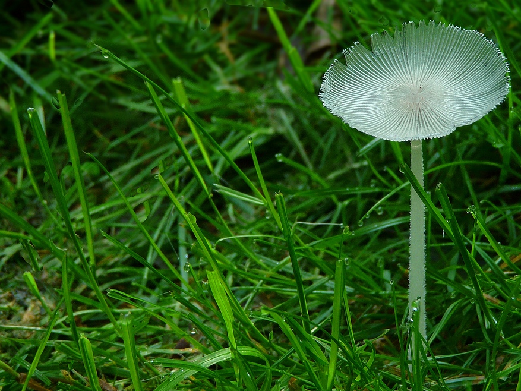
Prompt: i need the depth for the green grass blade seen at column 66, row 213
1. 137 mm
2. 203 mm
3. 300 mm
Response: 2

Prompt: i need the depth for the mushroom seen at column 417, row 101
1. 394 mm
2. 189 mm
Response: 2

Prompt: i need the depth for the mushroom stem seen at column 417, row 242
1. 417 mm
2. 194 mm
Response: 2

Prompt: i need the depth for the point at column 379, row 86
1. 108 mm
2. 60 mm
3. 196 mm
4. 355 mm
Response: 3

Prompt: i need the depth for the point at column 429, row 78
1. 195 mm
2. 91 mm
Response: 1

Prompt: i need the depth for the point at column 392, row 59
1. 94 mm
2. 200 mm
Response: 2

